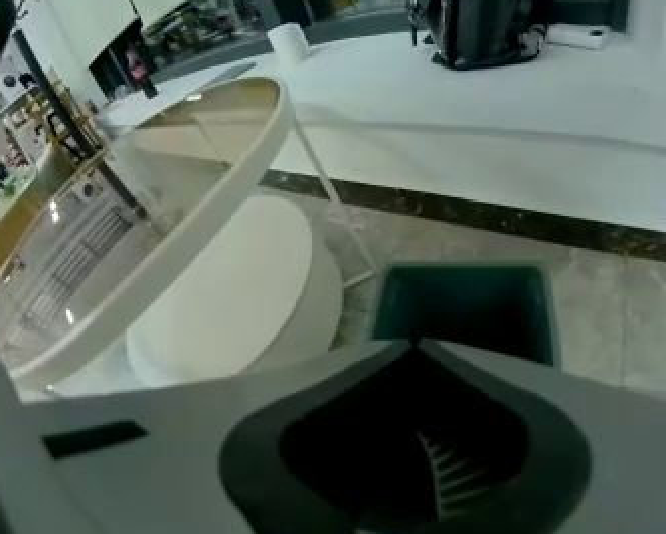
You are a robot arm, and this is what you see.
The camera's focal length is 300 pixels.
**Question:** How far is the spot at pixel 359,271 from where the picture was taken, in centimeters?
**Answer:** 74.5 centimeters

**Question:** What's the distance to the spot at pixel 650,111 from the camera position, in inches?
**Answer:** 8.9 inches

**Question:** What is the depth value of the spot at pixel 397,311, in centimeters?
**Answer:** 37.0 centimeters

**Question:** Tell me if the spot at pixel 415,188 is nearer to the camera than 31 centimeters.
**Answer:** No

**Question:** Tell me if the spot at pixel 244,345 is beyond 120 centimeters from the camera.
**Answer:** No

